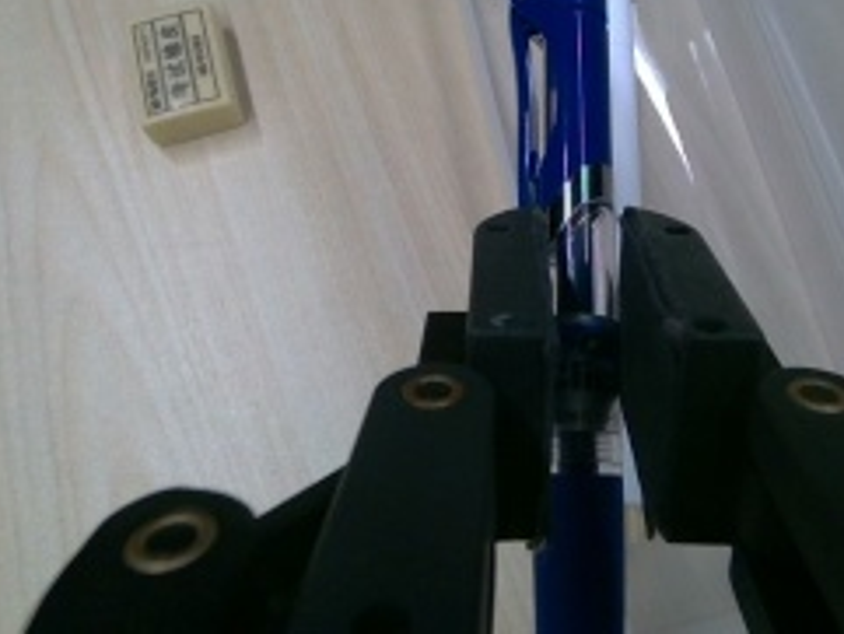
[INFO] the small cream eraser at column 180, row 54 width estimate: 1 inch
